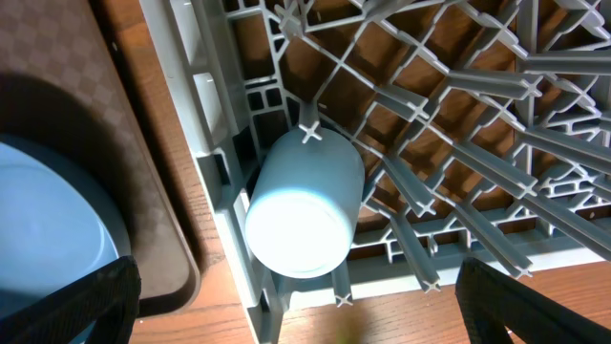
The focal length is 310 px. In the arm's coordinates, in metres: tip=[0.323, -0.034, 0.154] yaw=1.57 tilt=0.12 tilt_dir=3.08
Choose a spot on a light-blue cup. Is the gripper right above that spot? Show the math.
Light-blue cup: at (302, 216)
Where the gripper would land: (301, 206)
Error right in the picture ≈ 0.000 m
Error up in the picture ≈ -0.006 m
Picture right, in the arm's axes = (cos(yaw), sin(yaw)) = (cos(1.57), sin(1.57)) = (0.001, 1.000)
Picture up, in the arm's axes = (-sin(yaw), cos(yaw)) = (-1.000, 0.001)
Move = error right × picture right + error up × picture up = 0.000 × (0.001, 1.000) + (-0.006) × (-1.000, 0.001) = (0.006, 0.000) m
Target = tip + move = (0.323, -0.034) + (0.006, 0.000) = (0.329, -0.034) m
Distance to move = √(0.006² + 0.000²) = 0.006 m
Lined up (within 0.02 m)? 0.006 < 0.02, so yes
